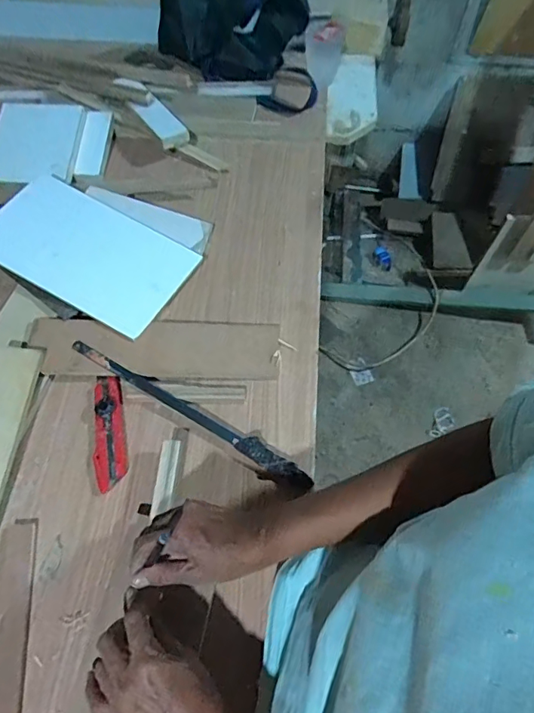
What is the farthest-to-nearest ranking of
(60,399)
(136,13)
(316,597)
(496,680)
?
1. (136,13)
2. (60,399)
3. (316,597)
4. (496,680)

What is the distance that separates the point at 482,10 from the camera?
1.315 meters

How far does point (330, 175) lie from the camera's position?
1.665 metres

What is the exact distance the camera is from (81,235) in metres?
0.627

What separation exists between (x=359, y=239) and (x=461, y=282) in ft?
1.217

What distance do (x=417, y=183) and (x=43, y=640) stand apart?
1.629 metres

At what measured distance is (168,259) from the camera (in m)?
0.628

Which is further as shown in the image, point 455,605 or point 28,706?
point 28,706

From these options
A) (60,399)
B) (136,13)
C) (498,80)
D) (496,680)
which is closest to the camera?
(496,680)

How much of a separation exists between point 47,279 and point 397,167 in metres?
1.367

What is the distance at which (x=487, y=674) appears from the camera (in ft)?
0.648

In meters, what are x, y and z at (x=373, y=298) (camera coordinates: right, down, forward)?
(0.340, -0.184, 1.536)

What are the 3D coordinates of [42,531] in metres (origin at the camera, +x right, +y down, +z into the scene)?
(-0.226, 0.176, 0.485)

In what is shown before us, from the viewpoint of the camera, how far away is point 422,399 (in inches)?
55.68

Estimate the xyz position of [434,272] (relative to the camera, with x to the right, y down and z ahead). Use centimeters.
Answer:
(55.1, -27.7, 158.8)

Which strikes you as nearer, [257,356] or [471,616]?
[471,616]

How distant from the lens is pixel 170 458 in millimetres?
495

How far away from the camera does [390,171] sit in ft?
5.356

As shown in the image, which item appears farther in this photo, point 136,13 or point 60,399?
point 136,13

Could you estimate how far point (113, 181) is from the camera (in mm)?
718

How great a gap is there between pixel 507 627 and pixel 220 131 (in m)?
0.769

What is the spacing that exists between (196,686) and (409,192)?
1632 millimetres

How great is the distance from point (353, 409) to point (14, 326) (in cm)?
98.5
